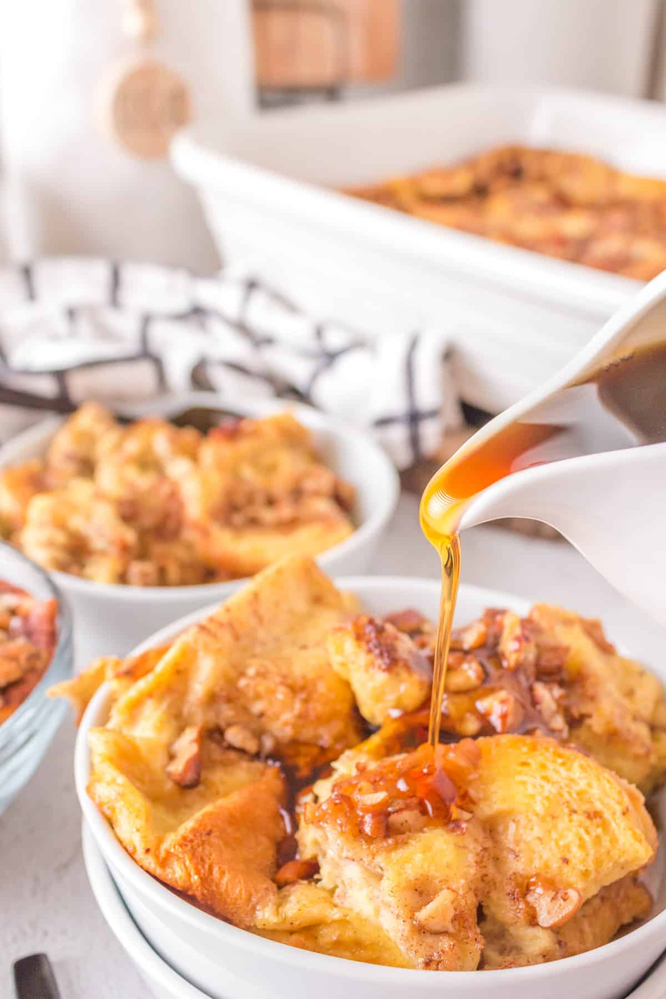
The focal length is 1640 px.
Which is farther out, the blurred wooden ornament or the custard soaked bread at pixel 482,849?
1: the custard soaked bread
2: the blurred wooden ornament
2
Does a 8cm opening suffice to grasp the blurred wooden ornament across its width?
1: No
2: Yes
2
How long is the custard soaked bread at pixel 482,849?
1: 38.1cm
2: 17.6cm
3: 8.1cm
3
